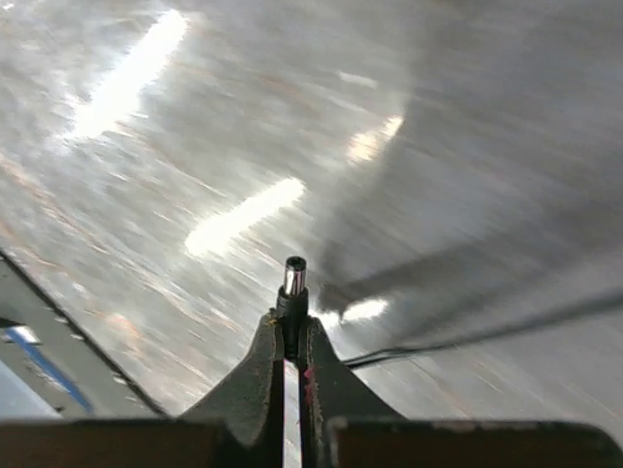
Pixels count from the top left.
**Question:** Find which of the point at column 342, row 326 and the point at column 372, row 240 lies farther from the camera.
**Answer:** The point at column 342, row 326

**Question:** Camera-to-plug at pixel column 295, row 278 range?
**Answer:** ~0.120 metres

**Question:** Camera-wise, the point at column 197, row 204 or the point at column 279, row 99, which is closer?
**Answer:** The point at column 279, row 99

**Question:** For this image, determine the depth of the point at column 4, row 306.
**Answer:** ~0.259 metres

